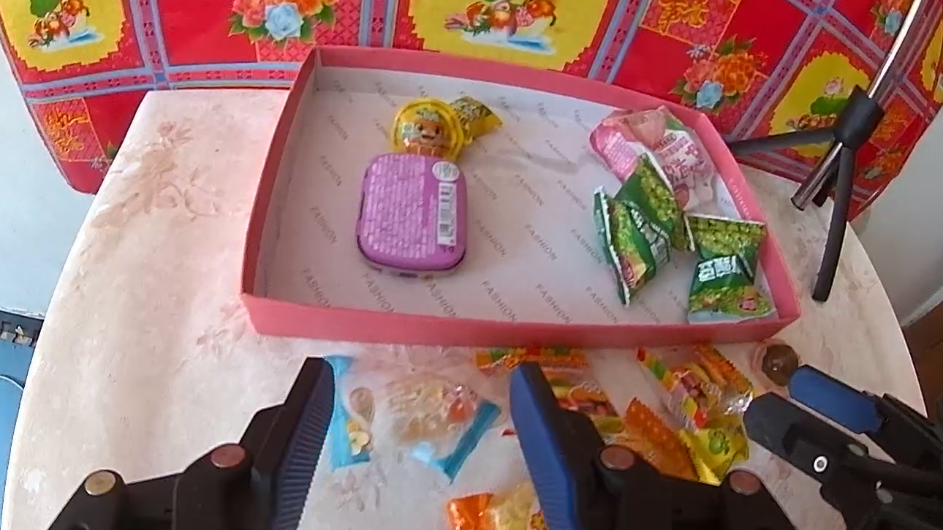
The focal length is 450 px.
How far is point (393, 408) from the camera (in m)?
0.14
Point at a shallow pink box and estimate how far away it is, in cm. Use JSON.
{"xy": [533, 281], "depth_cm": 20.6}
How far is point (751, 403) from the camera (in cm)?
12.2
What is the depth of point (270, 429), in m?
0.09
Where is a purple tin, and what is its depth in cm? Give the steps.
Pixel: (411, 222)
Edges: (360, 213), (466, 215)
Apparent span = √((466 - 360)² + (215 - 213)²) = 106 px
Physical span ≈ 4.7 cm
Distance = focal length × physical span / apparent span = 450 × 4.7 / 106 = 20.0 cm
